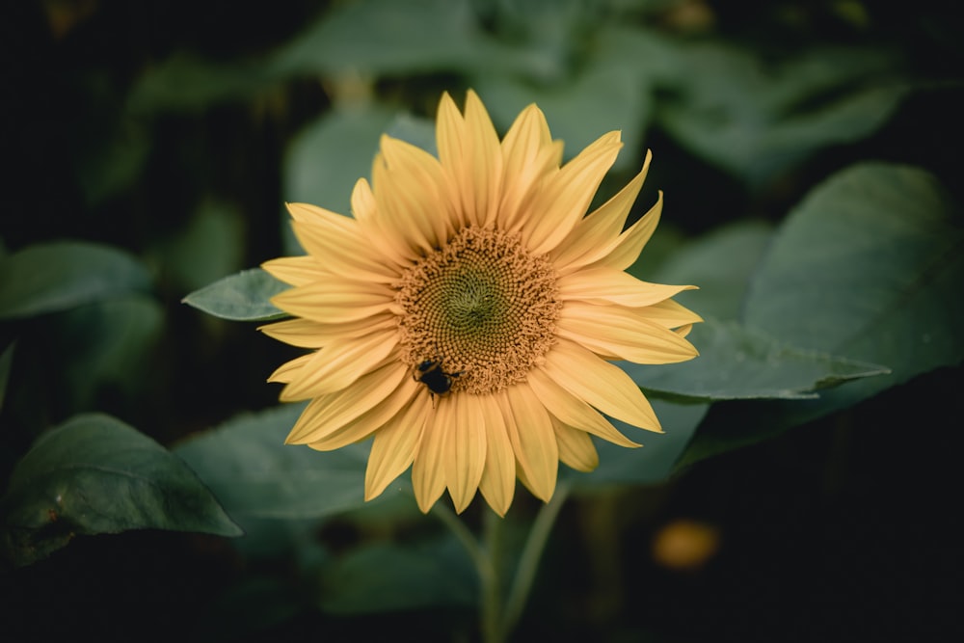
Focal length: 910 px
Question: Estimate the true distance between the yellow petal at pixel [622, 334] and the green leaf at pixel [746, 368].
a: 17 in
b: 8 in
c: 4 in
d: 2 in
Answer: d: 2 in

Question: Give me the depth of the green stem at pixel [533, 557].
a: 28 in
b: 3 in
c: 14 in
d: 6 in
Answer: c: 14 in

Question: Nearer to camera: the point at [863, 302], or the yellow petal at pixel [622, 334]?
a: the yellow petal at pixel [622, 334]
b: the point at [863, 302]
Answer: a: the yellow petal at pixel [622, 334]

Question: What's the depth to the flower disc florets at pixel [478, 309]?
a: 45 in
b: 12 in
c: 88 in
d: 23 in
Answer: b: 12 in

